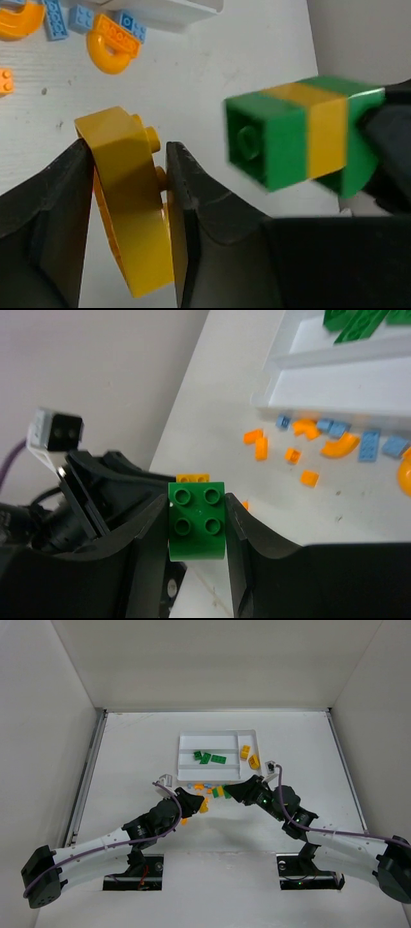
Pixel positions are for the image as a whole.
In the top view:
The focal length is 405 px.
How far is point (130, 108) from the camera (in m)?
0.35
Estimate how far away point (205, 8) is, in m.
0.38
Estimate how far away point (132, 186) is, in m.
0.14
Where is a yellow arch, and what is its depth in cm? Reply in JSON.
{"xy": [126, 213], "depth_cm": 14.2}
